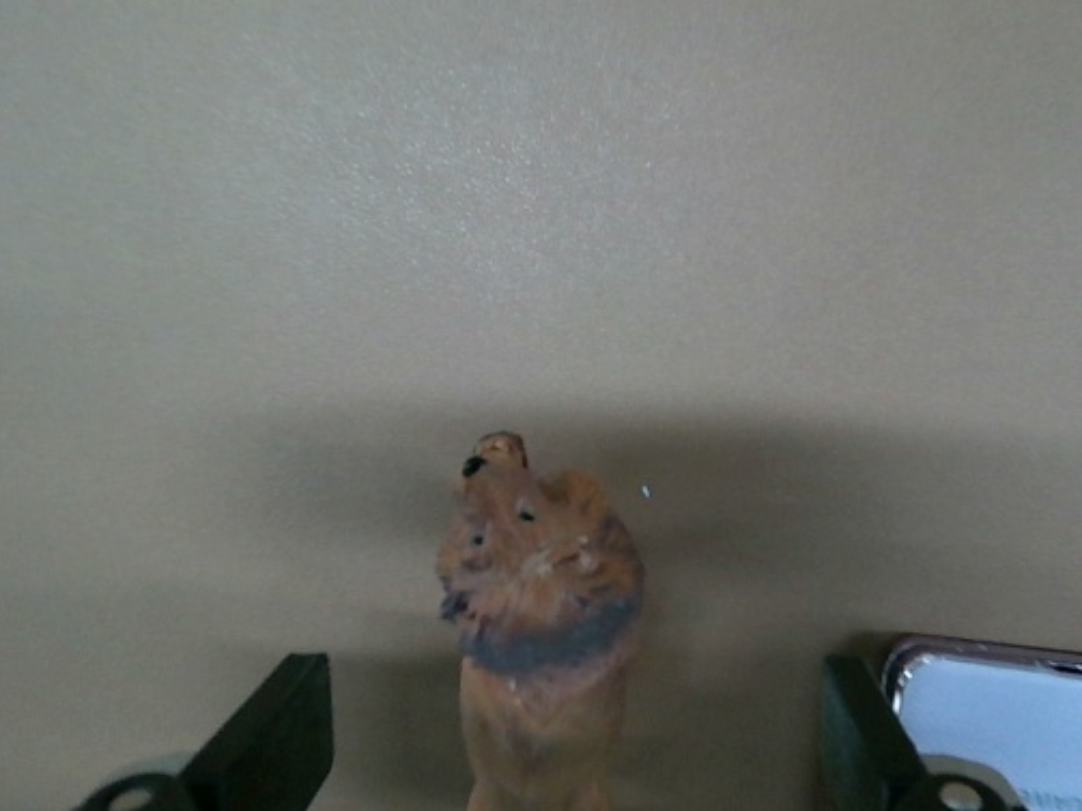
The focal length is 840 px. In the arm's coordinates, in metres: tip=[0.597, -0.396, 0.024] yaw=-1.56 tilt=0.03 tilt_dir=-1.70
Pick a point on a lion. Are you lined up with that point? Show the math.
Lion: at (541, 661)
Where the gripper would land: (578, 675)
Error right in the image ≈ -0.005 m
Error up in the image ≈ 0.018 m
Image right, in the arm's axes = (cos(yaw), sin(yaw)) = (cos(-1.56), sin(-1.56)) = (0.011, -1.000)
Image up, in the arm's axes = (-sin(yaw), cos(yaw)) = (1.000, 0.011)
Move = error right × image right + error up × image up = -0.005 × (0.011, -1.000) + 0.018 × (1.000, 0.011) = (0.018, 0.005) m
New position = tip + move = (0.597, -0.396) + (0.018, 0.005) = (0.615, -0.391) m
Length of the move = √(0.018² + 0.005²) = 0.019 m
Lined up (within 0.02 m)? 0.019 < 0.02, so yes
